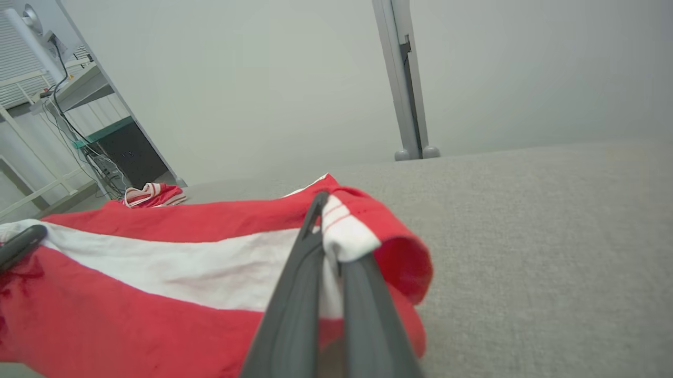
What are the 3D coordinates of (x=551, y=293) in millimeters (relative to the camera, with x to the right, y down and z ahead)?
(142, 71, 163)

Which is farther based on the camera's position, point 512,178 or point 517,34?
point 517,34

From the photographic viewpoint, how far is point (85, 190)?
91.73 inches

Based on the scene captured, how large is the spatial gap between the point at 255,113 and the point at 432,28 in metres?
0.514

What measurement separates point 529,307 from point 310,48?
624 millimetres

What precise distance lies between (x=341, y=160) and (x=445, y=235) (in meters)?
0.537

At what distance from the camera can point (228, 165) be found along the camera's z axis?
94.1 centimetres

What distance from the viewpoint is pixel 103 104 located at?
2504 mm

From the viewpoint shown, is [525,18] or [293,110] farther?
[293,110]

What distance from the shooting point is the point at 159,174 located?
2.057 metres

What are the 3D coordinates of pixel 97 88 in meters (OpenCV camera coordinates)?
(-1.177, -0.478, 1.212)

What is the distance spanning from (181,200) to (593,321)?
0.594 m

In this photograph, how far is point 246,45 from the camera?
0.652 m

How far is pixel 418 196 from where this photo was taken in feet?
0.952

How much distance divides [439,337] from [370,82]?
0.554m

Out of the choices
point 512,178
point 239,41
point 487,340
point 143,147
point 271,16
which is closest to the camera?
point 487,340

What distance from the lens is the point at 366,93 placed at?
24.31 inches

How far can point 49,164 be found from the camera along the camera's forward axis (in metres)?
2.169

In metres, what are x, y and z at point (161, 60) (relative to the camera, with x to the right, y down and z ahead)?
(-0.535, -0.387, 0.769)

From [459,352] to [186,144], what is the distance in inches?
41.78

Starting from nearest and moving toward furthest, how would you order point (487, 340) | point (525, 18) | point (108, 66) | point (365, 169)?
point (487, 340) < point (365, 169) < point (525, 18) < point (108, 66)

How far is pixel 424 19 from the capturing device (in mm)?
493
